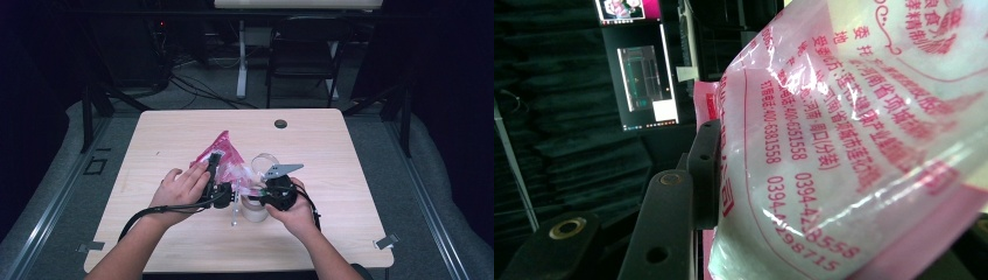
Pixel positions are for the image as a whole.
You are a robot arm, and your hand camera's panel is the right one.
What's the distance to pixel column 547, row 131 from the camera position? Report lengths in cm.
Approximately 236.1 cm.
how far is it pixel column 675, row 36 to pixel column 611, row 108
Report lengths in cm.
Approximately 98.4 cm.
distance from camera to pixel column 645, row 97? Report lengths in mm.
Approximately 2050 mm.
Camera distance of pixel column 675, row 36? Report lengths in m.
Approximately 1.972 m.
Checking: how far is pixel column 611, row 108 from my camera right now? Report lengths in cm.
Approximately 241.1 cm.
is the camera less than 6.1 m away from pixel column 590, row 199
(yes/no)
Yes.
